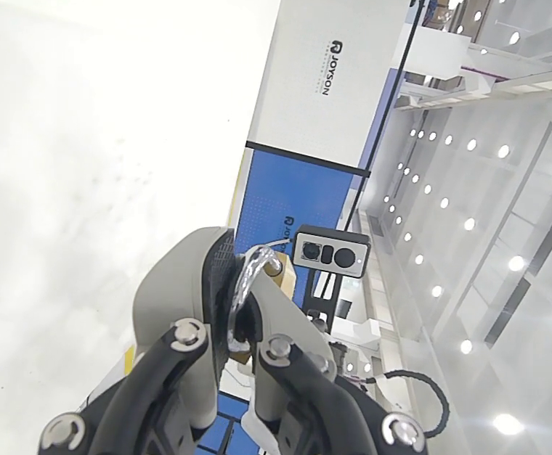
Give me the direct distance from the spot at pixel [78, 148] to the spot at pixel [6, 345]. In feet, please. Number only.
0.5

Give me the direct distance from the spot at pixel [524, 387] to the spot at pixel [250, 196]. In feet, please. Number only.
13.8

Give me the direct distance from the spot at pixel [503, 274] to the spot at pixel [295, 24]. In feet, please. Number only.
15.1

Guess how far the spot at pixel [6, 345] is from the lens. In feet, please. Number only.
0.7

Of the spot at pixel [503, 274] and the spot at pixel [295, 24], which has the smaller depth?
spot at pixel [295, 24]

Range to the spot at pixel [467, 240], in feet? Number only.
20.0

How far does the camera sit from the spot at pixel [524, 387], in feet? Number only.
14.3

